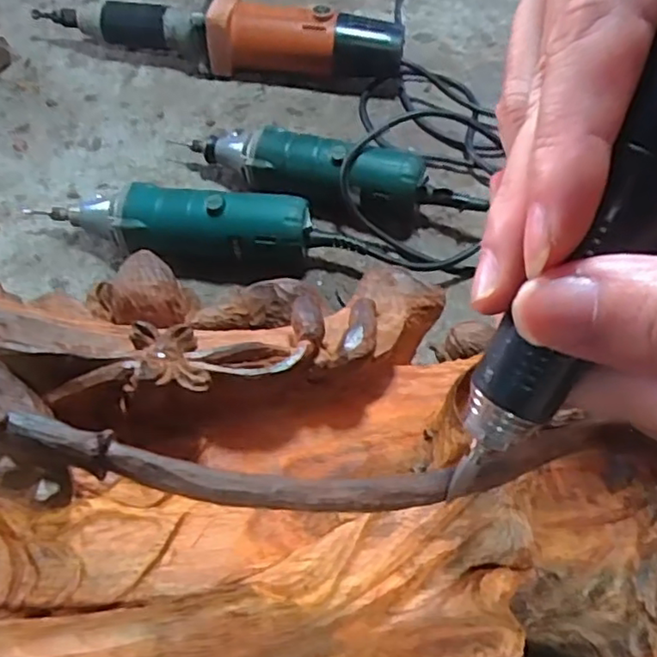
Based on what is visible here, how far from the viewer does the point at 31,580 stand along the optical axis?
0.151 m

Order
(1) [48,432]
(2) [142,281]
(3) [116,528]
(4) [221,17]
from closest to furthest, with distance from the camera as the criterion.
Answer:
(1) [48,432] < (3) [116,528] < (2) [142,281] < (4) [221,17]

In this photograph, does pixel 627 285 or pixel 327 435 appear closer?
pixel 627 285

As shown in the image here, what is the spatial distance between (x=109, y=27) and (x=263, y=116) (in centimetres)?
19.0

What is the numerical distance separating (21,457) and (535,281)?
0.378 feet

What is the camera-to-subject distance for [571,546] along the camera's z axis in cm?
22.6

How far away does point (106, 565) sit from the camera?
158mm

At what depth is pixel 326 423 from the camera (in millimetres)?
198

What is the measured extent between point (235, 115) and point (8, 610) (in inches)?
22.30

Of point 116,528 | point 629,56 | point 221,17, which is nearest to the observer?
point 629,56

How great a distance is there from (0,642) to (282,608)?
0.216 ft

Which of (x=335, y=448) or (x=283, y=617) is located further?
(x=335, y=448)

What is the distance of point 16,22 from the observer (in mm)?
713

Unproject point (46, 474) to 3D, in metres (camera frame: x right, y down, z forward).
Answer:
(-0.063, 0.033, 0.142)

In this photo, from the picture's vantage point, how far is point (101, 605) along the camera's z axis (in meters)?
0.154

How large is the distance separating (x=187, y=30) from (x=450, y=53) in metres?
0.295

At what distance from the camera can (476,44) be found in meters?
0.741

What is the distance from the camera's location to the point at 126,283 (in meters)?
0.237

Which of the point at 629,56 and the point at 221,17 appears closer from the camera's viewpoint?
the point at 629,56

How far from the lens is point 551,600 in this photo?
21.9 centimetres

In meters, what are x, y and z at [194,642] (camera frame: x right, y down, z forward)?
(-0.033, 0.077, 0.155)

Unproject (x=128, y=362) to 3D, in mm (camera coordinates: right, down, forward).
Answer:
(-52, 9, 165)

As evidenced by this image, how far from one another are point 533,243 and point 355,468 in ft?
0.317
